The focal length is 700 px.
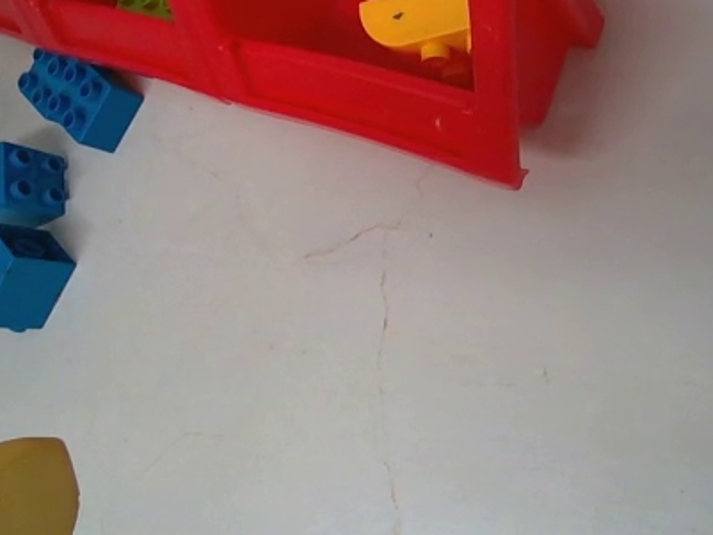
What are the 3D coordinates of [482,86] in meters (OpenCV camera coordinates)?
(0.033, -0.047, 0.177)

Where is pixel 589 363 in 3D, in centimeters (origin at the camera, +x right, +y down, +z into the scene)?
(7.0, 2.9, 20.7)

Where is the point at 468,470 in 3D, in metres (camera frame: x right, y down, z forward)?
(0.036, 0.065, 0.226)

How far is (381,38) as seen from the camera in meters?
0.22

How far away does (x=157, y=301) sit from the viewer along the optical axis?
31.3 cm

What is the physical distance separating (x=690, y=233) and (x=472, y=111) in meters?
0.07

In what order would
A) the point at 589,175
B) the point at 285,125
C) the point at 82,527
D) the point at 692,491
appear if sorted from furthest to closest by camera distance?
the point at 82,527
the point at 285,125
the point at 589,175
the point at 692,491

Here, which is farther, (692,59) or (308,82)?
(308,82)

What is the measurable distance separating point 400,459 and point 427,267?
6.5 cm

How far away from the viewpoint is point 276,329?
27.5 cm

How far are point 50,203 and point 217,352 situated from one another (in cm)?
12.2

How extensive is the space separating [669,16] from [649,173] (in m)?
0.05

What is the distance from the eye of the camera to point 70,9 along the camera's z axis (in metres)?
0.30

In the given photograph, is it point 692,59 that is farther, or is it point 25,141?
point 25,141

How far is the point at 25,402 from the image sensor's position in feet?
1.17

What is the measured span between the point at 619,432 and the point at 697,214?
0.07m

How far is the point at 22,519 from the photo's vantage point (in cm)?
8.8

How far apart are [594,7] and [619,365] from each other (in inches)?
4.26

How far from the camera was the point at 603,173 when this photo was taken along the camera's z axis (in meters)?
0.21

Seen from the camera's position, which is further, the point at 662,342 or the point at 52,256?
the point at 52,256

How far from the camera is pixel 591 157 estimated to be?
0.21 m

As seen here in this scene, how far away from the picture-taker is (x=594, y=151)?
0.21 meters

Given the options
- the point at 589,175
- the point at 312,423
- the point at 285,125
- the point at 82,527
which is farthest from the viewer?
the point at 82,527
